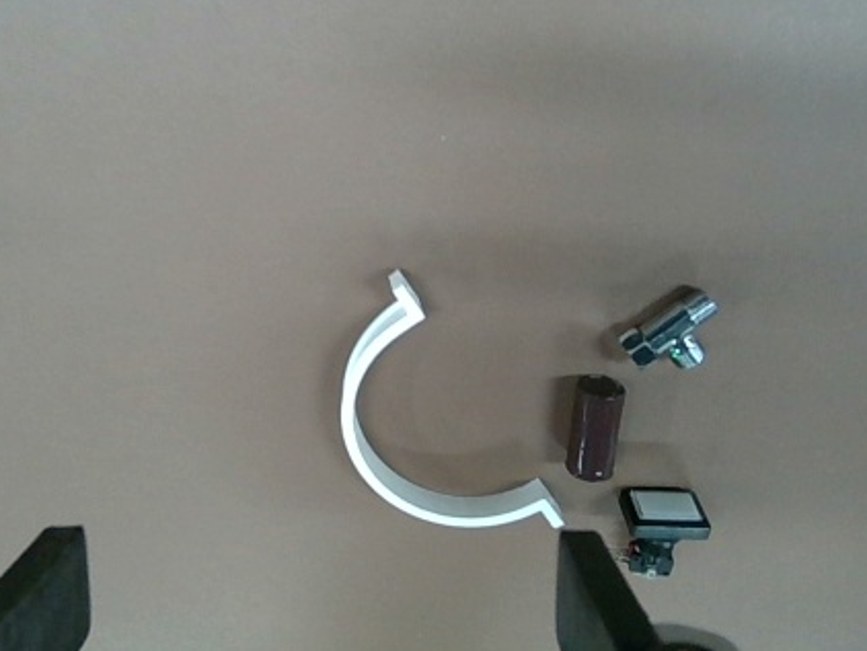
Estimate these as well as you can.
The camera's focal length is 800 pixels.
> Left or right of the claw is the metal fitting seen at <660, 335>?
Right.
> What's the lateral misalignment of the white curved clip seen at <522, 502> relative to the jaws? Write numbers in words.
One hundred eight millimetres to the right.
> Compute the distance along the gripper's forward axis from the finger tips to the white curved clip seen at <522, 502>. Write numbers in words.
Three hundred forty-eight millimetres.
